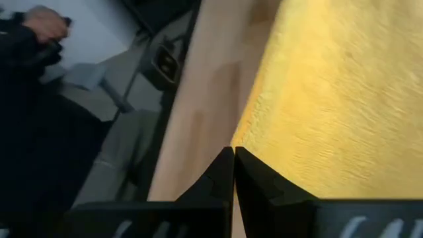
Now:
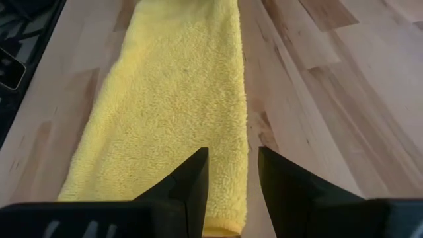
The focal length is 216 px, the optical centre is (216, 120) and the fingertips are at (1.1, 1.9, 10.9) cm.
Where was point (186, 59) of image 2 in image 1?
[348, 41]
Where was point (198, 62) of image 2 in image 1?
[365, 42]
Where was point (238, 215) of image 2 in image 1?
out of view
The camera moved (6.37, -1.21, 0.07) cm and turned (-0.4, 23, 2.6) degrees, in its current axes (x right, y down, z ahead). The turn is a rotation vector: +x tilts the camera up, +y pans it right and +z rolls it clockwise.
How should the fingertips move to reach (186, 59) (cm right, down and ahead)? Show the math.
In image 1: (348, 41)
Lens distortion: small
With the camera's turn undone = (348, 41) rotated by (0.4, -23, -2.6) degrees = (245, 47)
Shift in x = 245 - 186 = 59 px
Pixels from centre = 245 - 216 = 29 px
Depth = (focal length · move right - pixels from centre · move ahead) / shift = (216 · 6.37 - 29 · 0.07) / 59 = (1375.92 - 2.03) / 59 = 1373.89 / 59 = 23.3 cm
Right of the camera = (x - centre x) · depth / focal length = (186 - 216) · 23.3 / 216 = -3.2 cm
Down from the camera = (y - centre y) · depth / focal length = (59 - 120) · 23.3 / 216 = -6.6 cm
From the fingertips = (right, down, depth) - fingertips = (-3.2, -6.6, 23.3) - (1.1, 1.9, 10.9) = (-4.3, -8.5, 12.4) cm
Between the fingers? no
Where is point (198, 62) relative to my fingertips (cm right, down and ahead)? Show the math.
In image 1: (365, 42)
Lens distortion: small
With the camera's turn undone = (365, 42) rotated by (0.4, -23, -2.6) degrees = (258, 49)
Shift in x = 258 - 198 = 60 px
Pixels from centre = 258 - 216 = 42 px
Depth = (focal length · move right - pixels from centre · move ahead) / shift = (216 · 6.37 - 42 · 0.07) / 60 = (1375.92 - 2.94) / 60 = 1372.98 / 60 = 22.9 cm
Right of the camera = (x - centre x) · depth / focal length = (198 - 216) · 22.9 / 216 = -1.9 cm
Down from the camera = (y - centre y) · depth / focal length = (62 - 120) · 22.9 / 216 = -6.1 cm
From the fingertips = (right, down, depth) - fingertips = (-1.9, -6.1, 22.9) - (1.1, 1.9, 10.9) = (-3.0, -8.0, 12.0) cm
Between the fingers? no
